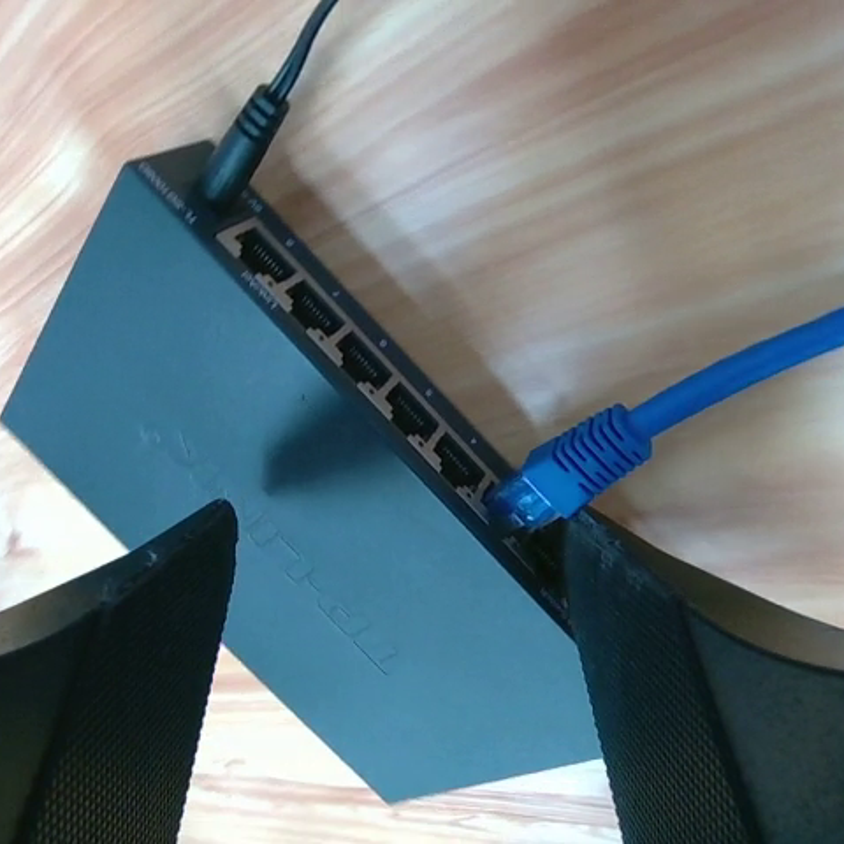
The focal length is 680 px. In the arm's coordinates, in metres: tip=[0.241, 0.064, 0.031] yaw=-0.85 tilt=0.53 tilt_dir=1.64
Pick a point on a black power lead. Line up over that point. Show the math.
Black power lead: pixel (261, 115)
Where the gripper would land: (396, 512)
Offset right in the image ≈ -0.028 m
Offset up in the image ≈ 0.078 m
Image right, in the arm's axes = (cos(yaw), sin(yaw)) = (cos(-0.85), sin(-0.85)) = (0.660, -0.751)
Image up, in the arm's axes = (-sin(yaw), cos(yaw)) = (0.751, 0.660)
Move = offset right × image right + offset up × image up = -0.028 × (0.660, -0.751) + 0.078 × (0.751, 0.660) = (0.040, 0.073) m
Target = tip + move = (0.241, 0.064) + (0.040, 0.073) = (0.281, 0.137) m
Distance to move = √(0.040² + 0.073²) = 0.083 m
Lined up already (within 0.02 m)? 0.083 ≥ 0.02, so no
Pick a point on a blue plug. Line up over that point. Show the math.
Blue plug: pixel (568, 466)
Where the gripper would land: (396, 512)
Offset right in the image ≈ 0.036 m
Offset up in the image ≈ 0.024 m
Image right, in the arm's axes = (cos(yaw), sin(yaw)) = (cos(-0.85), sin(-0.85)) = (0.660, -0.751)
Image up, in the arm's axes = (-sin(yaw), cos(yaw)) = (0.751, 0.660)
Move = offset right × image right + offset up × image up = 0.036 × (0.660, -0.751) + 0.024 × (0.751, 0.660) = (0.042, -0.011) m
Target = tip + move = (0.241, 0.064) + (0.042, -0.011) = (0.283, 0.053) m
Distance to move = √(0.042² + (-0.011)²) = 0.043 m
Lined up already (within 0.02 m)? 0.043 ≥ 0.02, so no
